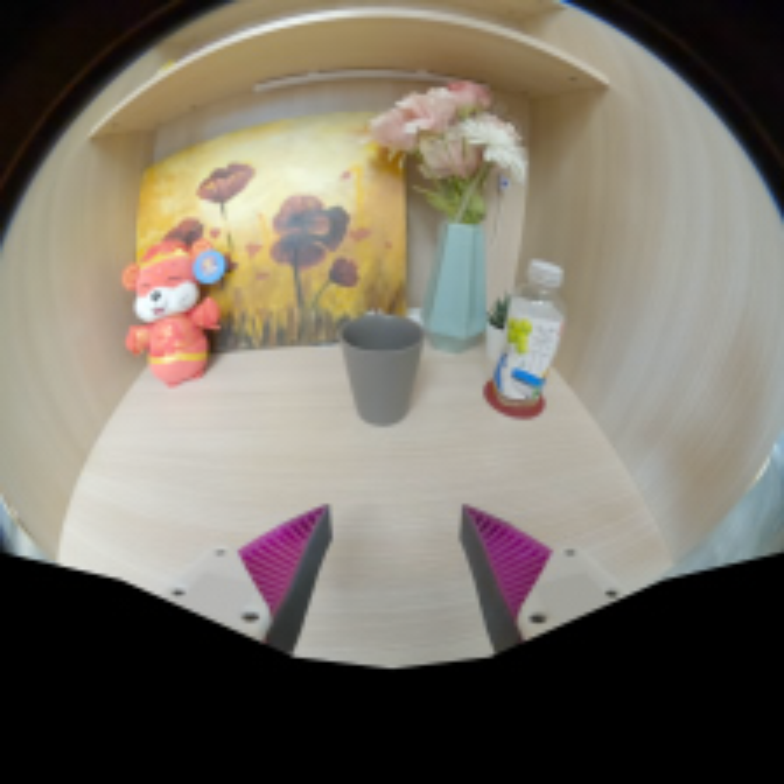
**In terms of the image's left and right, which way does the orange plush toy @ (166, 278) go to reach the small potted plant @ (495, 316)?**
Right.

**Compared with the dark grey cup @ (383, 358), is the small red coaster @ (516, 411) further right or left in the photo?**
Right.

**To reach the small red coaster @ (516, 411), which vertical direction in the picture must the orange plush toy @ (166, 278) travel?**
Down.

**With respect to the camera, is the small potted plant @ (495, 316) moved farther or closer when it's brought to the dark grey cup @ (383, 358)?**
Closer.

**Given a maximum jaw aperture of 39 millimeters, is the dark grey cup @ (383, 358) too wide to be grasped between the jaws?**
Yes.

